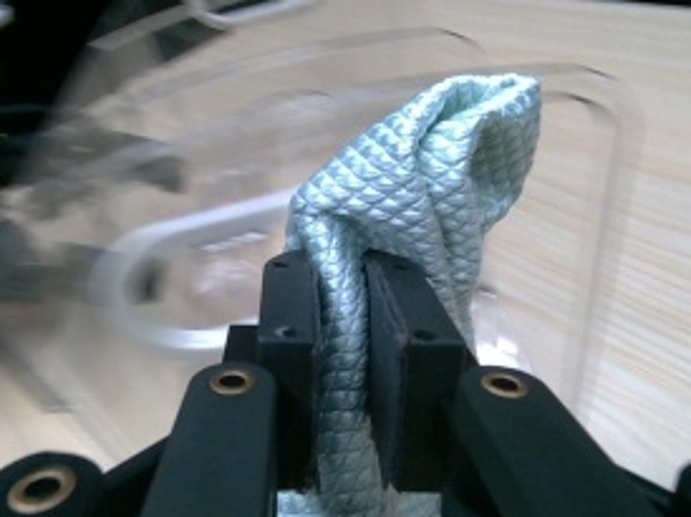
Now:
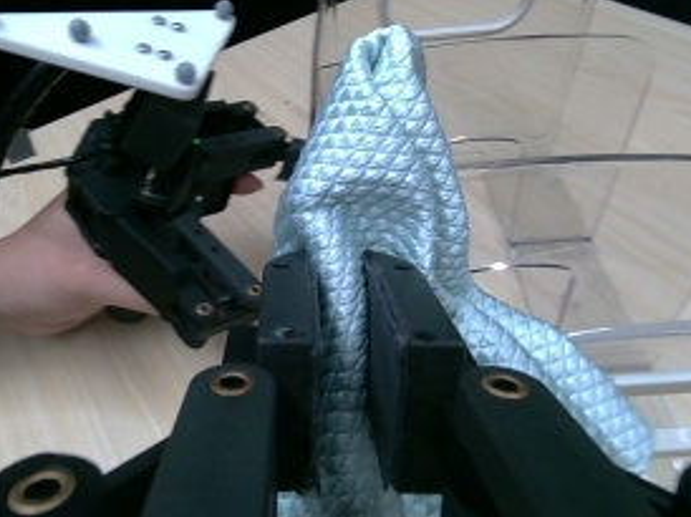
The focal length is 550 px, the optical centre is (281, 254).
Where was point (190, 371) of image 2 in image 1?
[51, 385]
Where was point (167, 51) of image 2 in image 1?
out of view
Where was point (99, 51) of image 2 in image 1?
out of view
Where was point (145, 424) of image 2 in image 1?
out of view
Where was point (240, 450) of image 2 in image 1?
on the gripper
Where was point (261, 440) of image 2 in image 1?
on the gripper
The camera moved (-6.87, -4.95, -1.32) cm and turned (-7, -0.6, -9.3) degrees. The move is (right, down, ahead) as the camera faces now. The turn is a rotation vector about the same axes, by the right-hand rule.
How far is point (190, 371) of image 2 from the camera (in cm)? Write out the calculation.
Match in image 1: (51, 385)
Lens distortion: small
Corrected for the turn = (51, 385) rotated by (7, 0.6, 9.3) degrees = (49, 278)
Disparity in x = 49 − 190 = -141 px
Pixels from centre = 49 − 281 = -232 px
Depth = (focal length × move right − pixels from centre × move ahead) / disparity = (550 × (-6.87) − (-232) × (-1.32)) / (-141) = (-3778.5 − 306.24) / (-141) = -4084.74 / (-141) = 29.0 cm
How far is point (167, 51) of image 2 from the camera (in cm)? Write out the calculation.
Match in image 1: out of view, so can't triangulate
Depth by eye ≈ 18.0 cm
